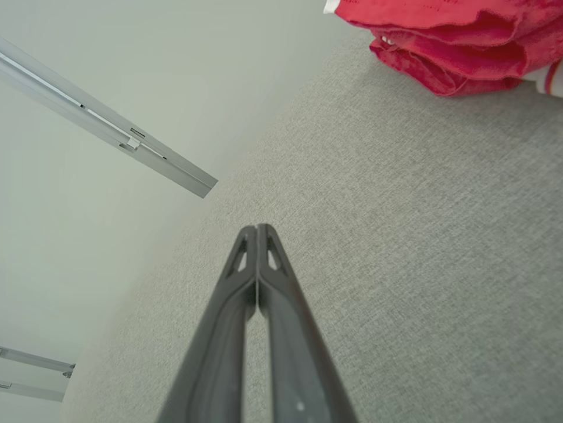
[request] is the spot at (485, 382) closer than 7 centimetres to the camera
(yes/no)
[reply] no
[request] How far into the scene is the spot at (322, 53), counting from the camera in centimetres? No need to be exact. Spell it out.
[reply] sixty-six centimetres
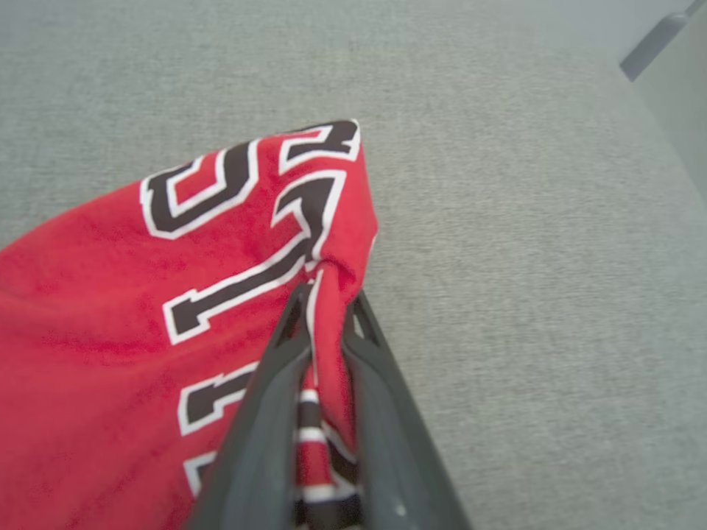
[request] is the jersey at pixel (99, 310) closer than 16 centimetres to the camera
(yes/no)
[reply] yes
[request] How far into the scene is the spot at (9, 89), counting from the camera in centimetres? No need to be exact. Spell it out.
[reply] fourteen centimetres
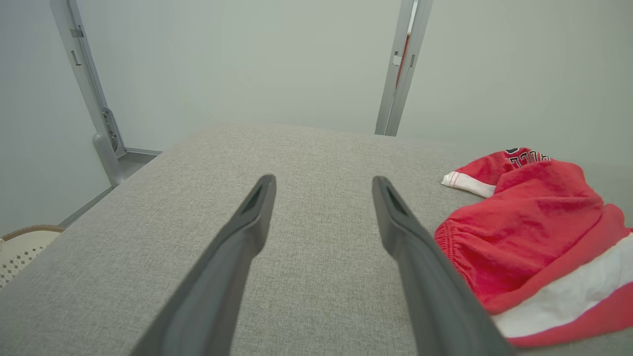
[request] is the spot at (562, 188) closer than 60 centimetres to the camera
(yes/no)
[reply] yes
[request] How far into the scene is the spot at (75, 35), counting from the camera in centimetres? No need to be exact. Spell it out.
[reply] seventy-two centimetres
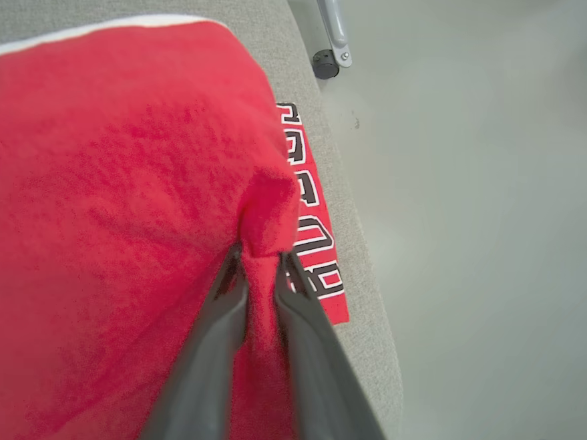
[request] is the spot at (359, 265) closer than 10 centimetres to the camera
(yes/no)
[reply] no
[request] How far into the scene is the spot at (332, 197), counting from the camera in centimetres? No need to be exact. Spell it out.
[reply] twenty-seven centimetres
